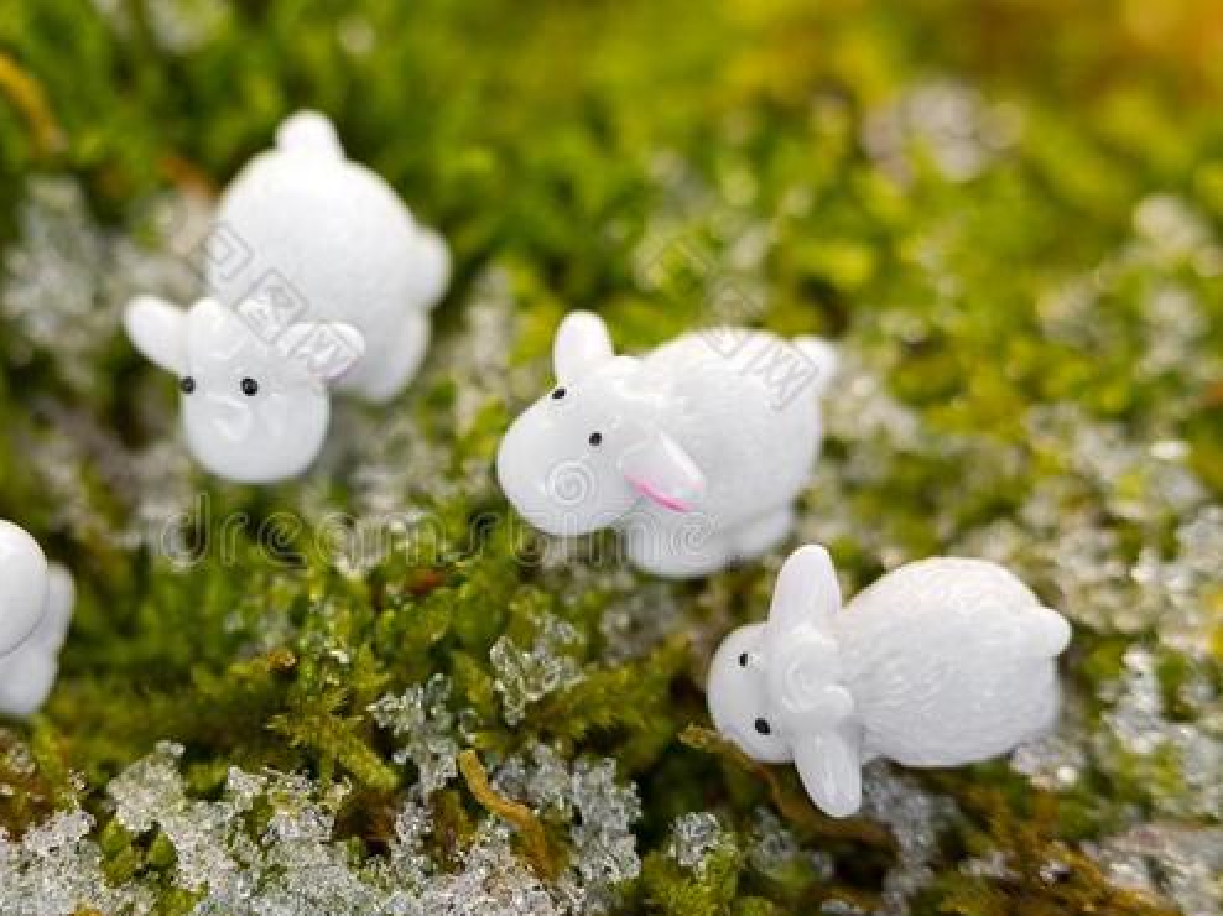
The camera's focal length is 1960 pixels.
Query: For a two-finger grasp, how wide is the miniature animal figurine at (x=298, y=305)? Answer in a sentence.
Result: I'd put it at 1.3 cm.
